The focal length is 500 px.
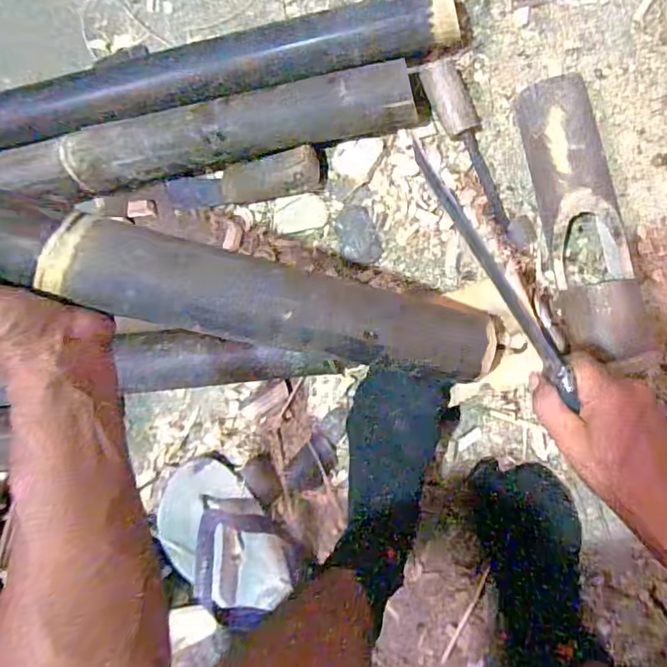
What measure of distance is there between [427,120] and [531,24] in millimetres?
165

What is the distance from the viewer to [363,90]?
496 millimetres

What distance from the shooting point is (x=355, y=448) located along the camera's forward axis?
0.556 metres

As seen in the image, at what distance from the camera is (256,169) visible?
21.80 inches

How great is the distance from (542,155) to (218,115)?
34.2cm

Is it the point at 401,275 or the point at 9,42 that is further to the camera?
the point at 9,42

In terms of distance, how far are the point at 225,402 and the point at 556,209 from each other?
42.4cm

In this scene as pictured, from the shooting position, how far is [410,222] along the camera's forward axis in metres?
0.551

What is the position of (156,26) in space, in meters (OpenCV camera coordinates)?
(-0.215, -0.383, 0.615)

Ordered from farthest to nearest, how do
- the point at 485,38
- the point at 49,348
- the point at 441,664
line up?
the point at 441,664 > the point at 485,38 > the point at 49,348

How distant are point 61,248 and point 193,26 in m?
0.397

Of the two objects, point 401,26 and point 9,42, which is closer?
point 401,26

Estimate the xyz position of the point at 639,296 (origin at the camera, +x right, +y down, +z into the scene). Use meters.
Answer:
(0.317, -0.038, 0.472)

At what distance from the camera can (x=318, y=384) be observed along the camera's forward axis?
0.594 metres

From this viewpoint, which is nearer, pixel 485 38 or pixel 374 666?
pixel 485 38

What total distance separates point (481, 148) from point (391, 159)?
0.339 ft

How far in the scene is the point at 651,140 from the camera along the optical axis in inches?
18.57

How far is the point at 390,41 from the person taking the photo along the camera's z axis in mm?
471

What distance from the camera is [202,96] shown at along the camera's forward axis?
0.522m

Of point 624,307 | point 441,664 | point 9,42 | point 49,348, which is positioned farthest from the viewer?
point 9,42

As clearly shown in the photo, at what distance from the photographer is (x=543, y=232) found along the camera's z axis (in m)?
0.506

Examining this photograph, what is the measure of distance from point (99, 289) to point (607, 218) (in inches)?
17.52

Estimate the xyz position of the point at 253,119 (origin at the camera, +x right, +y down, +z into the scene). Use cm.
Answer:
(-8.1, -22.8, 52.0)
